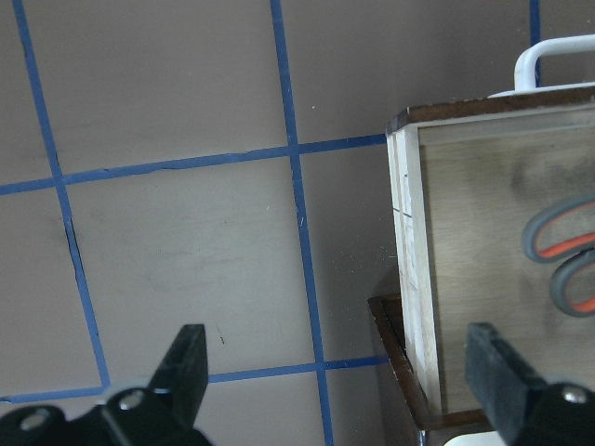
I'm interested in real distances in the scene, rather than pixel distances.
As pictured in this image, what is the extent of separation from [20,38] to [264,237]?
0.987ft

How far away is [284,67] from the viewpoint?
0.418 meters

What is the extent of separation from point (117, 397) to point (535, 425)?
8.8 centimetres

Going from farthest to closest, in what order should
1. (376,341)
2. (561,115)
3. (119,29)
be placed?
(376,341)
(119,29)
(561,115)

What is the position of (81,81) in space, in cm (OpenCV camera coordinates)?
(-21.6, -13.6, 42.0)

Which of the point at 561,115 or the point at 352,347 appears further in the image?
the point at 352,347

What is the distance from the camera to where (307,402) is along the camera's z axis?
48.8 centimetres

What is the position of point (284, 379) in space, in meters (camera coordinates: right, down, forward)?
(-0.022, 0.175, 0.482)

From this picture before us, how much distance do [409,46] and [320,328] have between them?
300 millimetres

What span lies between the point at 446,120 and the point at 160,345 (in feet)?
1.248

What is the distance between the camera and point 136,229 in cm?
44.9

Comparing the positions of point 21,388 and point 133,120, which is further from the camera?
point 21,388

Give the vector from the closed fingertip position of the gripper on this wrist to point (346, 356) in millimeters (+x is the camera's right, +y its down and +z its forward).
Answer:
(34, 109, 317)

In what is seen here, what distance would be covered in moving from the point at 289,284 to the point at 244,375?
0.118 m

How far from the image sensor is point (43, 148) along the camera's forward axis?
0.433 metres

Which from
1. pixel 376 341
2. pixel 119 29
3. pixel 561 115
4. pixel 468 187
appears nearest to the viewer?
pixel 561 115

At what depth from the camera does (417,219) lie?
0.275 metres

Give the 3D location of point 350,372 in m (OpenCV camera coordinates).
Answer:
(0.050, 0.166, 0.480)

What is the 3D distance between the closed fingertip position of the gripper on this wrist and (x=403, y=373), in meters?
0.179

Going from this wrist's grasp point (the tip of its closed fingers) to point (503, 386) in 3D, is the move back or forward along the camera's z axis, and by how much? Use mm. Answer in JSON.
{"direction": "back", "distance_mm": 45}

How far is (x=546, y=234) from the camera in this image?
323 mm

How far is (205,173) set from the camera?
43.8 centimetres

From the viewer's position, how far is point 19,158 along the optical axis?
17.12 inches

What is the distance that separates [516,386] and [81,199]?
1.450 feet

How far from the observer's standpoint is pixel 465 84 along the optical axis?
42.0cm

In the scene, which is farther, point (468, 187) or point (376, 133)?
point (376, 133)

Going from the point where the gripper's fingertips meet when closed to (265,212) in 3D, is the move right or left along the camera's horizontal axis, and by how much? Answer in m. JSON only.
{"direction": "left", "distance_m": 0.052}
